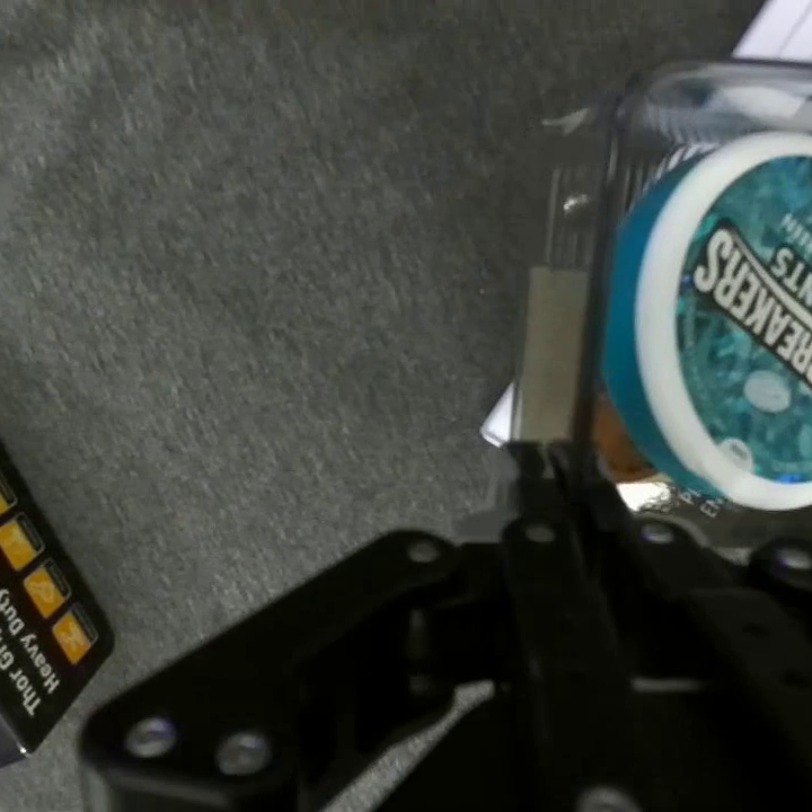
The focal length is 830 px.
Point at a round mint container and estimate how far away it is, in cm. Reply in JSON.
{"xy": [766, 289], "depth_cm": 16.0}
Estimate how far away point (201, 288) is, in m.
0.248
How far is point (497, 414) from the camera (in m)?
0.252
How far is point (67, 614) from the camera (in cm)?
26.4
